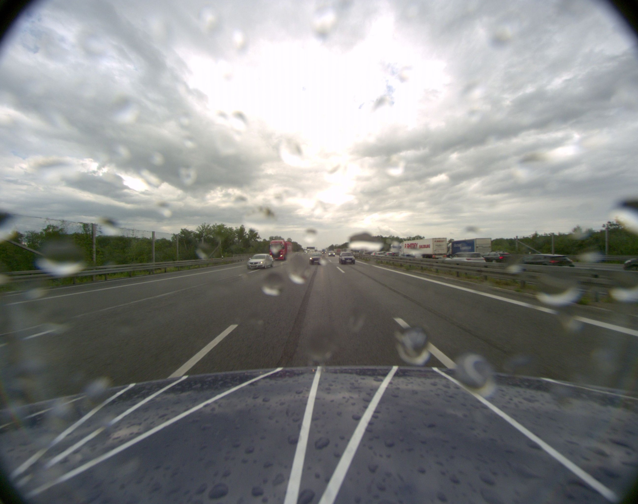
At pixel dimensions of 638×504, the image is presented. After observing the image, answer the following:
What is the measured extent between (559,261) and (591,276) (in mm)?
14477

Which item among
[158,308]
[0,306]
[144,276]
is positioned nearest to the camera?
[158,308]

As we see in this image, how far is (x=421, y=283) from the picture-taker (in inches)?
425

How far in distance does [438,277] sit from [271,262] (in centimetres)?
1629

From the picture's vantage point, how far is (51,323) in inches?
227

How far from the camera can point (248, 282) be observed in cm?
1236

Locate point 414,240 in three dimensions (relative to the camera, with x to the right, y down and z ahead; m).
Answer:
(19.77, -2.98, 46.76)

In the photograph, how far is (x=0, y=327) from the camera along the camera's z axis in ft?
18.0

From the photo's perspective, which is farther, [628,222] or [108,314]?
[628,222]

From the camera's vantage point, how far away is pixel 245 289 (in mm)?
10171

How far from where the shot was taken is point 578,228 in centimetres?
3913

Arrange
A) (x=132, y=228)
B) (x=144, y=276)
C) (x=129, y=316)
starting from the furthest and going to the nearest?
(x=132, y=228) → (x=144, y=276) → (x=129, y=316)

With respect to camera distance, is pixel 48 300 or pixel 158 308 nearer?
pixel 158 308

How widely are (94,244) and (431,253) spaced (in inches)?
1704

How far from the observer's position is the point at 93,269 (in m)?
15.0

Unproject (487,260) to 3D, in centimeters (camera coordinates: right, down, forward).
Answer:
(1461, 53, 1959)

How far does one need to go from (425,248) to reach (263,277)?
36011 millimetres

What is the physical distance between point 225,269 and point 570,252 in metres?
48.7

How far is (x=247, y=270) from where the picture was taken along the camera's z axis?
21231mm

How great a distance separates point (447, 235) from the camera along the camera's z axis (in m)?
38.9

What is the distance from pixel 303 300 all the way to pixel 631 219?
79.3m

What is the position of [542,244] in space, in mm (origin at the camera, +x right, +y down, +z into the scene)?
(38391, -1774, 38687)

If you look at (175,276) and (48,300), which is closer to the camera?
(48,300)
